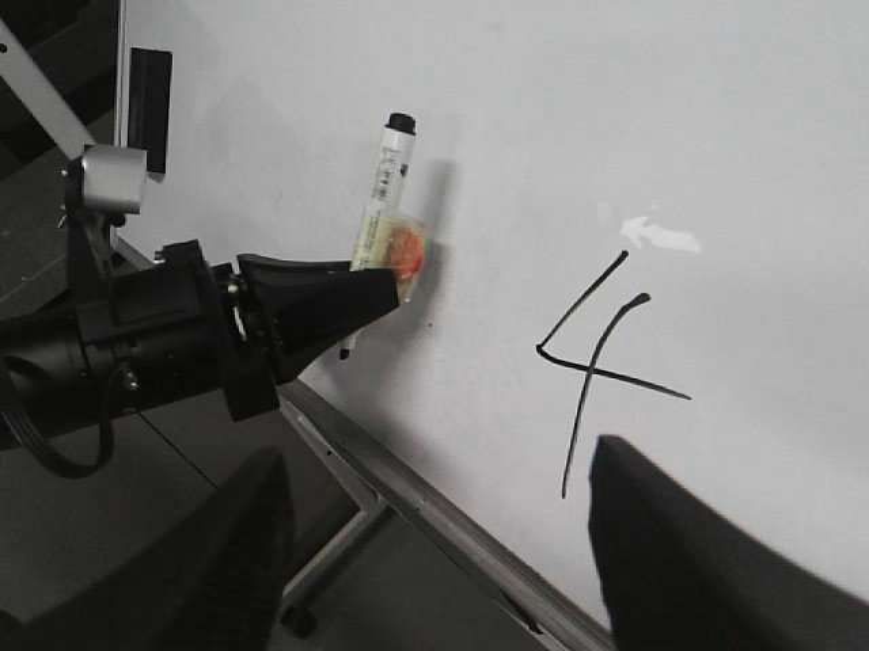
In the left-right direction, the marker is displaced from the claw by 1.7 centimetres left.
Only counting the approach direction, the marker is forward of the fingertip plane by 22.0 centimetres.
